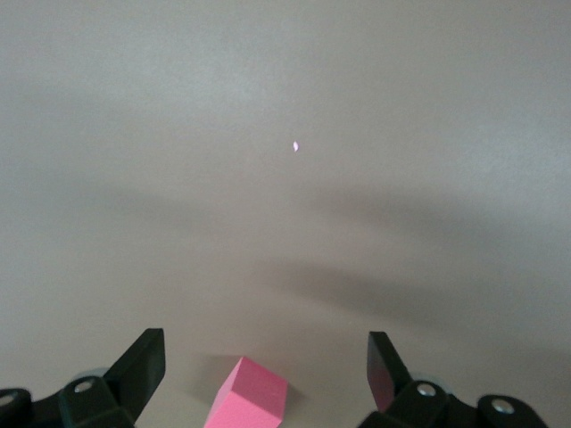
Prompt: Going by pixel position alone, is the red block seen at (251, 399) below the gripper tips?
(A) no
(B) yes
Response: B

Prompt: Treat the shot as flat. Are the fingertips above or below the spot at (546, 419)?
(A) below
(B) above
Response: B

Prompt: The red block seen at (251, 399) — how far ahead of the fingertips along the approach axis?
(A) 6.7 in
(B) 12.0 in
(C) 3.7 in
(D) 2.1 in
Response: A

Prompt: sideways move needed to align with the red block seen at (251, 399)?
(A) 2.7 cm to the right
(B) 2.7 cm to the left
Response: B

